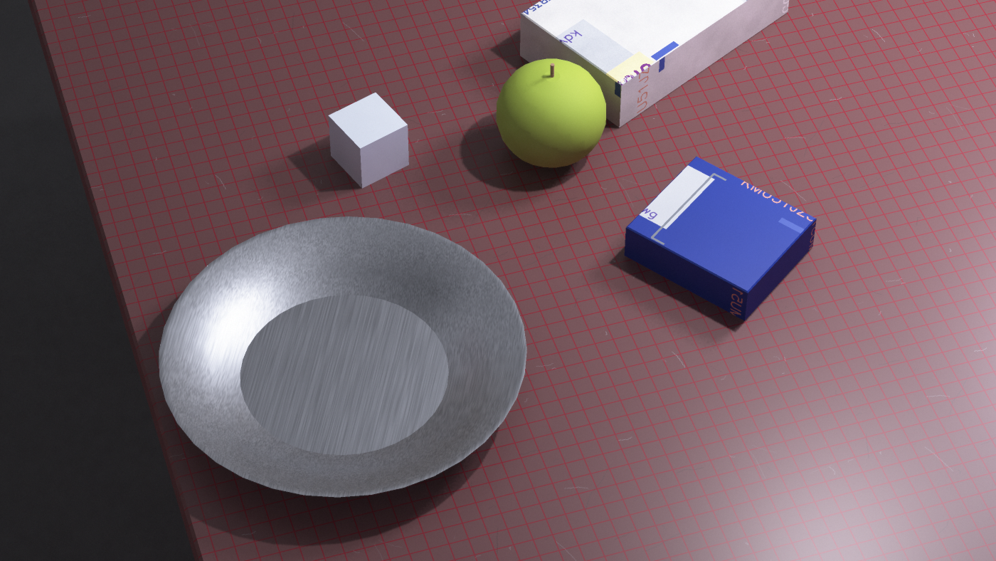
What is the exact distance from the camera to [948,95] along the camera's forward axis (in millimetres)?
1775

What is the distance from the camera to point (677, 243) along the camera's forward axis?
1.648 metres

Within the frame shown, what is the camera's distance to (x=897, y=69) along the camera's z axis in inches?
70.54

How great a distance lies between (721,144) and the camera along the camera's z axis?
68.67 inches

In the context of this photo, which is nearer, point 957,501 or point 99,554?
point 957,501

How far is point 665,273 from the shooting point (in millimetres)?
1662

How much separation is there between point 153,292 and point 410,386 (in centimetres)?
17.9

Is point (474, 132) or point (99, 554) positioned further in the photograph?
point (99, 554)

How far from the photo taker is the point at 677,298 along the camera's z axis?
5.428 feet

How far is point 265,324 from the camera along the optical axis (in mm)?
1634

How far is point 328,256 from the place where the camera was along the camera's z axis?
1.658m

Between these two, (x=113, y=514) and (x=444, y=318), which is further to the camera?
(x=113, y=514)

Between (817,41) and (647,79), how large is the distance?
0.454 feet

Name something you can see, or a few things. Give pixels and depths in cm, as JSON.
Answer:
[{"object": "box", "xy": [720, 238], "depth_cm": 165.2}]

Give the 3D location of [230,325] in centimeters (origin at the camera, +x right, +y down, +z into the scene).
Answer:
(-16.2, 2.7, 162.6)

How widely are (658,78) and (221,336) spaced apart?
34.5cm

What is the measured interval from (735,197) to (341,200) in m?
0.251

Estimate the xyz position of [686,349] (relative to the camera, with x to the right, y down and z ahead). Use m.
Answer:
(0.114, 0.042, 1.627)
